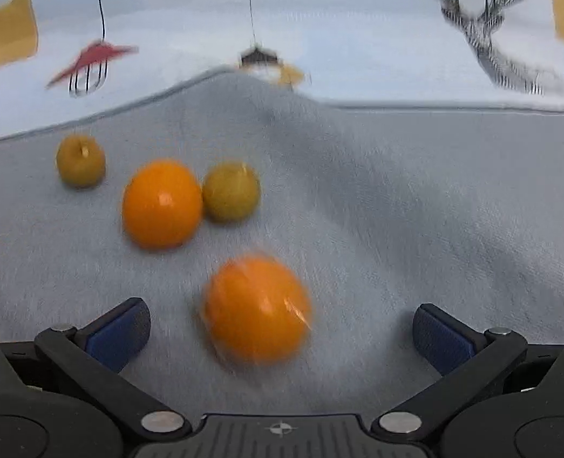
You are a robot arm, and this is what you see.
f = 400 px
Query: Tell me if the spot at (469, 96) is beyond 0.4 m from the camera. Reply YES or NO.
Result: NO.
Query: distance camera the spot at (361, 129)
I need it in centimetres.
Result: Approx. 20.3 cm.
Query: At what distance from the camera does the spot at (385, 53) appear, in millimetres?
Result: Approx. 308 mm.
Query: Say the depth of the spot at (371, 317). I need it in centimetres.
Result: Approx. 14.0 cm.
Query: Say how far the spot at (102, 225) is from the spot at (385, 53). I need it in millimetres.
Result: Approx. 262 mm.
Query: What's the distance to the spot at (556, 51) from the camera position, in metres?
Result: Approx. 0.346 m.
